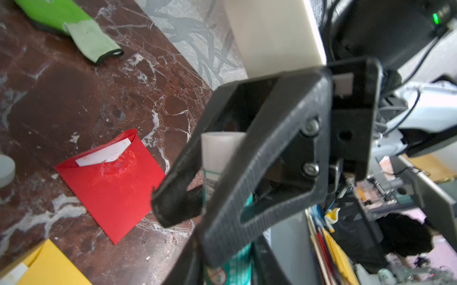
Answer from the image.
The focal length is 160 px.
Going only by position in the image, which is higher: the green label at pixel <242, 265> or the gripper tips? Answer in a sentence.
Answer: The gripper tips are higher in the image.
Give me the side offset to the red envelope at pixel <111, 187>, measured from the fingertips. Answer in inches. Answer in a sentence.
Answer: Lining my fingers up with the red envelope at pixel <111, 187> takes a sideways move of 6.1 inches left.
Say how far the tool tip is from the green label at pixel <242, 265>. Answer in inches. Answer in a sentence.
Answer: The Euclidean distance from the gripper fingertips to the green label at pixel <242, 265> is 1.0 inches.
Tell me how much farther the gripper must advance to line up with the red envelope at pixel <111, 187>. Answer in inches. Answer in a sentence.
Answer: Along the tool axis, the red envelope at pixel <111, 187> sits beyond the tool tip by 4.1 inches.
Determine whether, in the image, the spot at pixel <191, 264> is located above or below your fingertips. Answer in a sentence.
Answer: The spot at pixel <191, 264> appears below the fingertips in the image.
